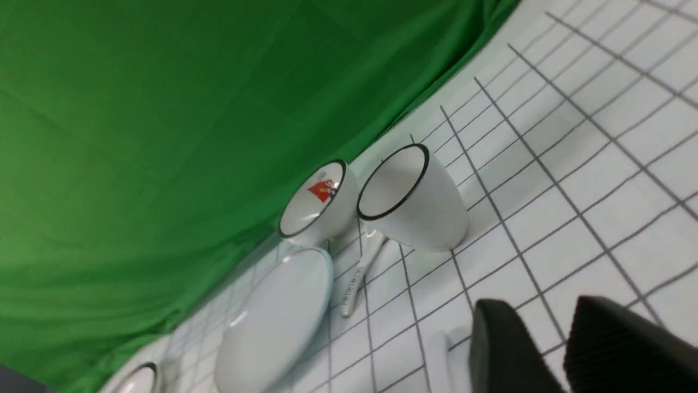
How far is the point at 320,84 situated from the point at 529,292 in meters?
0.401

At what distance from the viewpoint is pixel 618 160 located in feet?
1.126

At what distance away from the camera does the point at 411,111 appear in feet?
2.151

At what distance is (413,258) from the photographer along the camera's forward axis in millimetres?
453

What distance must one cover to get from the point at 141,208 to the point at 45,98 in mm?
186

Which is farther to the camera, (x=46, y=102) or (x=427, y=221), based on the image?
(x=46, y=102)

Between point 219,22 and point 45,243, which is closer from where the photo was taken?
point 219,22

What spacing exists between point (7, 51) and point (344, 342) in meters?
0.533

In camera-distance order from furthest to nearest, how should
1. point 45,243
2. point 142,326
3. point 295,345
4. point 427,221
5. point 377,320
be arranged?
point 142,326 > point 45,243 > point 295,345 > point 377,320 > point 427,221

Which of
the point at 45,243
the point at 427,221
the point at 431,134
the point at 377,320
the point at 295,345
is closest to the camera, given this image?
the point at 427,221

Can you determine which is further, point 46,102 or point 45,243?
point 45,243

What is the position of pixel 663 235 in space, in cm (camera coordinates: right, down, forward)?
(17.5, 1.7, 28.6)

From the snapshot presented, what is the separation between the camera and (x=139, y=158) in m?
0.675

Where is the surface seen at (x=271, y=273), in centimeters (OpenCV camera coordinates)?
(-10.7, 8.3, 60.5)

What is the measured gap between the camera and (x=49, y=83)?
618mm

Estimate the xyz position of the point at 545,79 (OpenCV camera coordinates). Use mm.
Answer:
(176, -119, 468)

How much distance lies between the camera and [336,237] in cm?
59.1

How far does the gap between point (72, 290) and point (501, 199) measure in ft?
2.313

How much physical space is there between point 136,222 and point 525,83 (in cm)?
56.6

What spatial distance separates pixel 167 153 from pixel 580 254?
0.545 m

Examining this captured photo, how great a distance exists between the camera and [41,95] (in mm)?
626

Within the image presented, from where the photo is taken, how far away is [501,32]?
594 millimetres

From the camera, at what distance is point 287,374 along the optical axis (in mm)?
486
